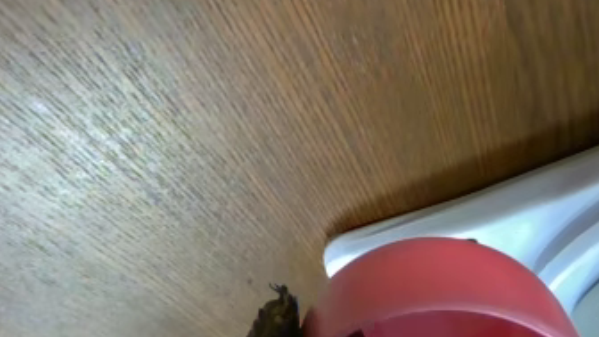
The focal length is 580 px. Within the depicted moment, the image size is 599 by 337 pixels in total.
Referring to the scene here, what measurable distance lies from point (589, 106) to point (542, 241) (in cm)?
5.9

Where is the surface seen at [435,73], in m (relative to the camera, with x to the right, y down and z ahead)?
(0.045, -0.031, 0.188)

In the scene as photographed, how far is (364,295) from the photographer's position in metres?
0.086

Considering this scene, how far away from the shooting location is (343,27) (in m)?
0.166

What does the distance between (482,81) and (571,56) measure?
3.3 cm

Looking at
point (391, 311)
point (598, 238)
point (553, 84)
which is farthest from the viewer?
point (598, 238)

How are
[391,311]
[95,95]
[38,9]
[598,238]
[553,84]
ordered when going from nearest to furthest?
[391,311] < [38,9] < [95,95] < [553,84] < [598,238]

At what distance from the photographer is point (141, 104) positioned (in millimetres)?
173

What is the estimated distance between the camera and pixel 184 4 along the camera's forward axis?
5.91 inches

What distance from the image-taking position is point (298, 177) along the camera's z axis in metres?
0.213

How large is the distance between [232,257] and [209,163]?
6.1cm

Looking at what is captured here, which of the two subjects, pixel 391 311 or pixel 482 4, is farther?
pixel 482 4

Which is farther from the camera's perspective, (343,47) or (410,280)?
(343,47)

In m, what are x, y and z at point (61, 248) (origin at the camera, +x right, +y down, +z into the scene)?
(-0.087, 0.029, 0.217)

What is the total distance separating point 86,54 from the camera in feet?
0.511

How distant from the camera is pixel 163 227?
0.220 metres

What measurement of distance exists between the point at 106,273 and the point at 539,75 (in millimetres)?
180

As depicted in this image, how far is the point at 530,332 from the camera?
0.093 metres

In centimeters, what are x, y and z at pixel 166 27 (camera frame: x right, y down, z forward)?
(-3.6, -3.8, 15.4)

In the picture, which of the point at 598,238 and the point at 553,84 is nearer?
the point at 553,84

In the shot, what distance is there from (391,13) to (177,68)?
0.210 ft

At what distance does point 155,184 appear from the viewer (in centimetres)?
20.1

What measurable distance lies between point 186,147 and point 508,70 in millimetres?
112
